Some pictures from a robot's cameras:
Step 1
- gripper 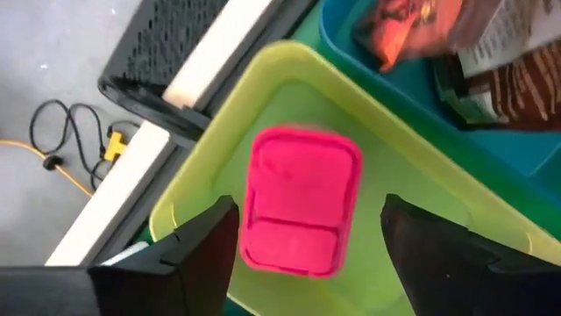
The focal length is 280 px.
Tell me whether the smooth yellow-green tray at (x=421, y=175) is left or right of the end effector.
With the gripper as reference, the smooth yellow-green tray at (x=421, y=175) sits to the right.
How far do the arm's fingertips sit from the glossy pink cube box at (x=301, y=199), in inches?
The separation between the fingertips and the glossy pink cube box at (x=301, y=199) measures 0.4 in.
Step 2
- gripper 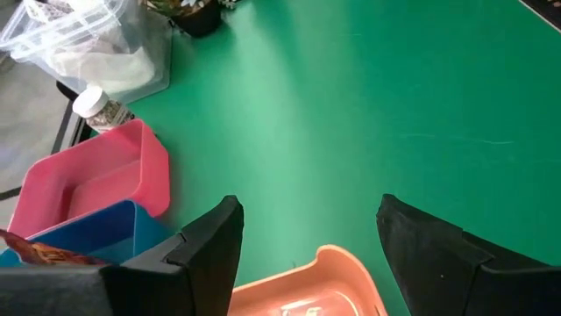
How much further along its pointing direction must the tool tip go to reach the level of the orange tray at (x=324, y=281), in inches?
Along the tool axis, the orange tray at (x=324, y=281) sits beyond the tool tip by 4.4 in.
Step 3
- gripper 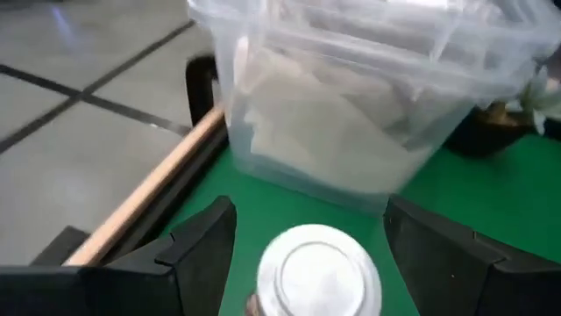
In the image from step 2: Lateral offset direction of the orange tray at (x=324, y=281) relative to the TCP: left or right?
For alignment with the orange tray at (x=324, y=281), the direction of travel is right.
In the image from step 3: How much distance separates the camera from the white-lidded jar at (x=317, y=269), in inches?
The white-lidded jar at (x=317, y=269) is at a depth of 4.1 in.
